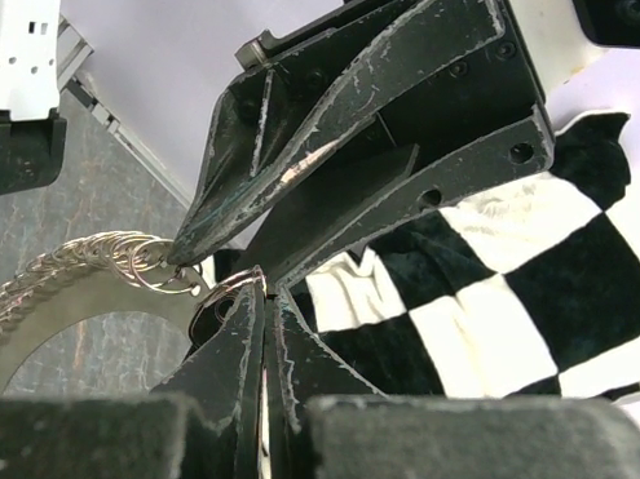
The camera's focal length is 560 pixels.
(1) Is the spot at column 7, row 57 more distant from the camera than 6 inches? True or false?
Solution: True.
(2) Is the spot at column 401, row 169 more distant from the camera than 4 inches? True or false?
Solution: True.
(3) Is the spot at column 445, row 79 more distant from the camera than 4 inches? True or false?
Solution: True.
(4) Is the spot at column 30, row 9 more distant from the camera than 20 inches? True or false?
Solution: False.
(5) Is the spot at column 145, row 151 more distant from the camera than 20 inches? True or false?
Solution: True.
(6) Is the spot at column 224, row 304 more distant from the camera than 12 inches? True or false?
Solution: False.
